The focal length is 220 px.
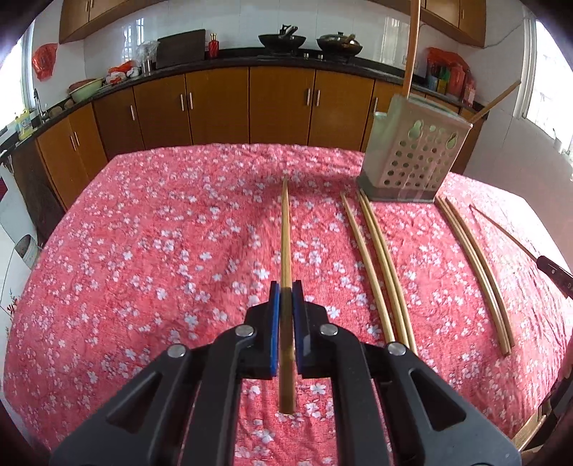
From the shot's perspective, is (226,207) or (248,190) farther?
(248,190)

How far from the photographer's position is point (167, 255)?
0.194 metres

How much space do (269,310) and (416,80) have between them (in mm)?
2292

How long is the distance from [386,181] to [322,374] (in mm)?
257

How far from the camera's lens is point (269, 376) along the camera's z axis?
6.4cm

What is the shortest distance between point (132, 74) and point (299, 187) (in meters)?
1.992

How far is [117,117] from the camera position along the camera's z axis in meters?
1.017

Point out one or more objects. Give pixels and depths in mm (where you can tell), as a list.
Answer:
- red floral cloth (160, 233): 213 mm
- perforated beige chopstick holder (415, 158): 228 mm
- bamboo chopstick (285, 233)

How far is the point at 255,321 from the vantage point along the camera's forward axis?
0.087 meters

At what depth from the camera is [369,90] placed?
3.588 ft

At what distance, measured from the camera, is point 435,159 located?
23.0 cm

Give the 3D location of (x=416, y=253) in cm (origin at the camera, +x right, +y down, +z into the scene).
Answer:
(14.8, 2.2, 21.7)

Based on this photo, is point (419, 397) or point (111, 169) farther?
point (111, 169)

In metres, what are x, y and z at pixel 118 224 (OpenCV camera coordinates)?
(-0.207, -0.011, 0.216)

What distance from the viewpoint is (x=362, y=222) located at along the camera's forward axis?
24.7 centimetres

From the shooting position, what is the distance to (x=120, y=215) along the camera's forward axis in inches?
8.91

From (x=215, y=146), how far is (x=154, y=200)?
16.0cm

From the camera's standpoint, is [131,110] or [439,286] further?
[131,110]
